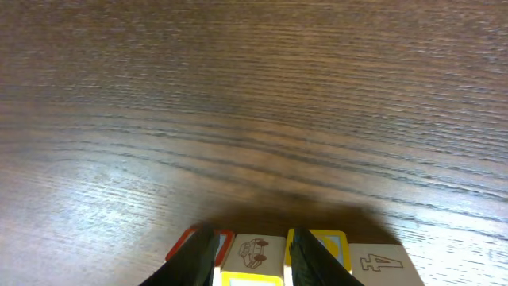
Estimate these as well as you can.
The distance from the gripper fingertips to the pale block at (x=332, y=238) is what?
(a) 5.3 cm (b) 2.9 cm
a
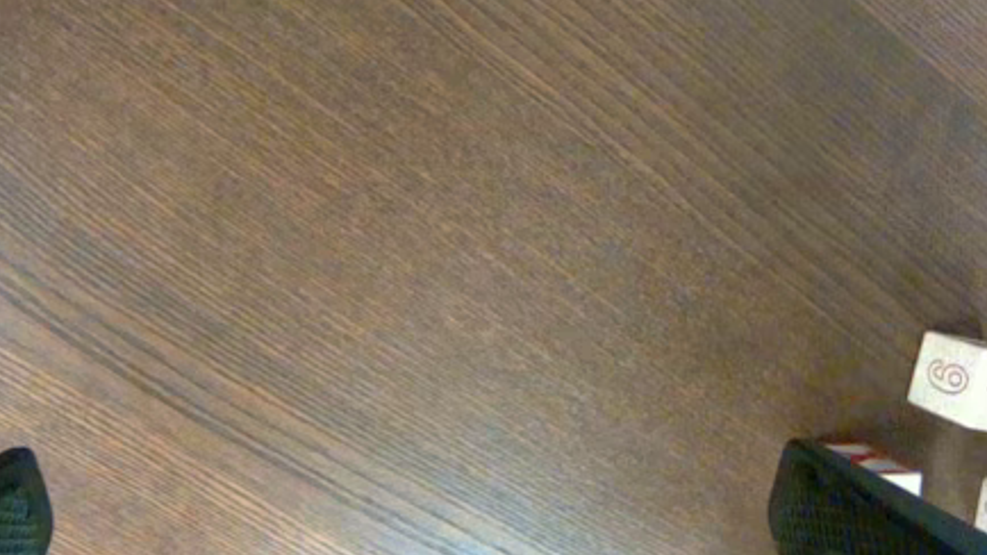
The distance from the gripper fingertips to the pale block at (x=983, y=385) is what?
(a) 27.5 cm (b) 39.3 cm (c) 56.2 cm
a
